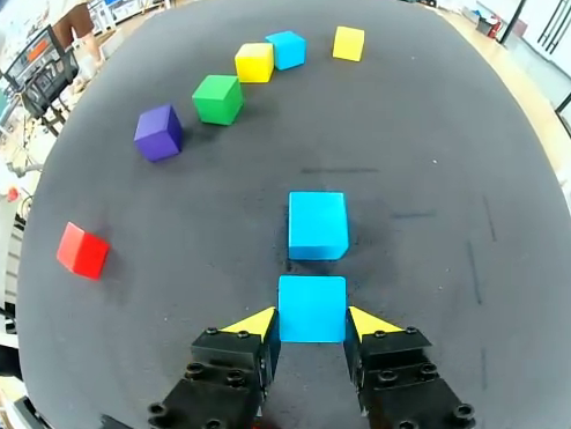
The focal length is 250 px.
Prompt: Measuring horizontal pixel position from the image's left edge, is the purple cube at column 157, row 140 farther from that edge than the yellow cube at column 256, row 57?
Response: no

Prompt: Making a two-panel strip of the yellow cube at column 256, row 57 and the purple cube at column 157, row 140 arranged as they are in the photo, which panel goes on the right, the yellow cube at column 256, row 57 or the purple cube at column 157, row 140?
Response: the yellow cube

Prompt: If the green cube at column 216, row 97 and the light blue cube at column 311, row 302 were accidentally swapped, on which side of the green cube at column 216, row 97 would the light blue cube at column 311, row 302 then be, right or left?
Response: left

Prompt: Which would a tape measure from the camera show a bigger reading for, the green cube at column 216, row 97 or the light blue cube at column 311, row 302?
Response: the green cube

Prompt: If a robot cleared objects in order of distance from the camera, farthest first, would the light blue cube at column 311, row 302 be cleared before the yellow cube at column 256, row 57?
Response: no

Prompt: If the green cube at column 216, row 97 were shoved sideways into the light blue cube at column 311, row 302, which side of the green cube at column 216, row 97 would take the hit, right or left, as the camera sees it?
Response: right

